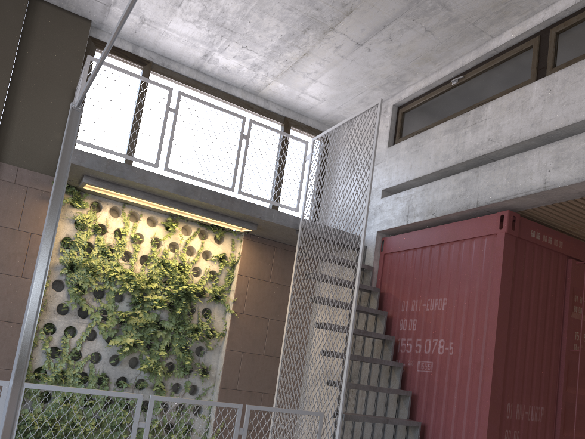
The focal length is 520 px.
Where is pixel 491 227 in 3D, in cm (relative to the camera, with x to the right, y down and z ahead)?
(199, 8, 525)

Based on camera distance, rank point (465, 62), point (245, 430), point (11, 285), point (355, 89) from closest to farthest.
point (245, 430) → point (11, 285) → point (465, 62) → point (355, 89)

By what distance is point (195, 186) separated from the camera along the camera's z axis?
5.99 m

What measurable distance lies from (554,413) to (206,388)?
4.11 metres

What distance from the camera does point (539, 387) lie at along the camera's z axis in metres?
5.05

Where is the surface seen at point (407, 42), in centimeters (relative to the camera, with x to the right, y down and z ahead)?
(128, -195, 616)

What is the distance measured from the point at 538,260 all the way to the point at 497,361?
3.93 feet

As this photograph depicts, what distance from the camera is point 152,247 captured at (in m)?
6.63

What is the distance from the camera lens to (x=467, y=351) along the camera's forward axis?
5061mm

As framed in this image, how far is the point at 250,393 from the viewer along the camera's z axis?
265 inches

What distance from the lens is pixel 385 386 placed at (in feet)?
18.9

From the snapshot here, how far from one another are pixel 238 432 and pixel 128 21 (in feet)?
16.1

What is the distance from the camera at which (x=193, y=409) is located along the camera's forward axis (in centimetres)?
668

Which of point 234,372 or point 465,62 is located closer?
point 465,62

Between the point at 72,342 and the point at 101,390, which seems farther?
the point at 72,342

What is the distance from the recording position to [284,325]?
7.15 m

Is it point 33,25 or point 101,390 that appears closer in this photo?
point 101,390

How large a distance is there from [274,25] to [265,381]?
4.37 metres

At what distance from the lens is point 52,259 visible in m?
6.03

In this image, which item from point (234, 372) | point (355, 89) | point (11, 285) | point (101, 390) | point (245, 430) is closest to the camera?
point (101, 390)

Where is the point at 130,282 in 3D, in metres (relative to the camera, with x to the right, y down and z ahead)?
(-1.95, 0.75, 6.24)

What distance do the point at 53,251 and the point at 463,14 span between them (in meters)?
5.10

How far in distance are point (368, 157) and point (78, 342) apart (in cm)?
443
